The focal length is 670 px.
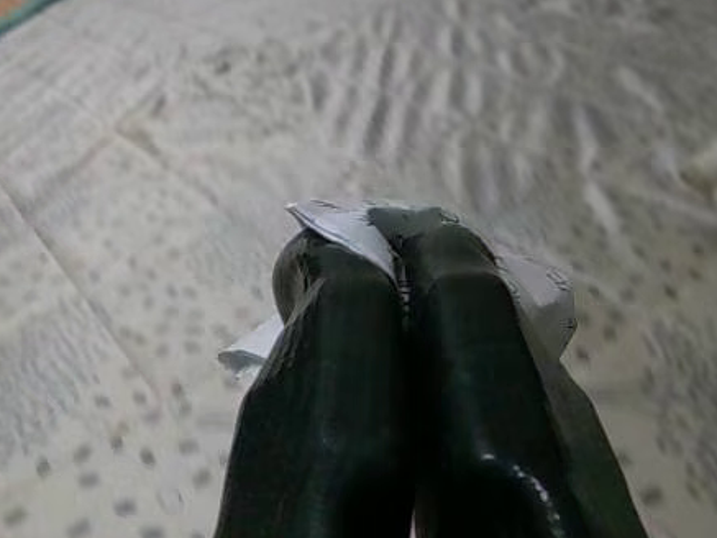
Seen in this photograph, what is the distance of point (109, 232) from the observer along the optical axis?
41.2cm

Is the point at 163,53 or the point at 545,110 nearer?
the point at 545,110

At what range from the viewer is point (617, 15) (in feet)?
2.265

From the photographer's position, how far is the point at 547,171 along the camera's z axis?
44.0cm

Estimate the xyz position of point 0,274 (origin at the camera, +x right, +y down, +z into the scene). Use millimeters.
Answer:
(-207, 3, 382)

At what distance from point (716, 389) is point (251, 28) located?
60.7cm

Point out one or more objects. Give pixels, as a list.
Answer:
- white paper scrap [345,222]

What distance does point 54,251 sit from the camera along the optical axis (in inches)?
15.64

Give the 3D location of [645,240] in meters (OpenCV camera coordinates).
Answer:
(0.157, -0.016, 0.372)

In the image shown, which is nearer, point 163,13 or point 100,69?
point 100,69

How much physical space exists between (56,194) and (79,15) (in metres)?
0.484

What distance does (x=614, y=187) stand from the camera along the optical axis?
1.371ft

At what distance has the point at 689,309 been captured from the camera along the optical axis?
32.5 centimetres

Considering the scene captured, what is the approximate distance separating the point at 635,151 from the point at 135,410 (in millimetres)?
355

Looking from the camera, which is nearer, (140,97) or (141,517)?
(141,517)

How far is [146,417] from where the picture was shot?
291 millimetres

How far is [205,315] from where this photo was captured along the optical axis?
342 mm

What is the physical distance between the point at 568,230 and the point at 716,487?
0.167 metres
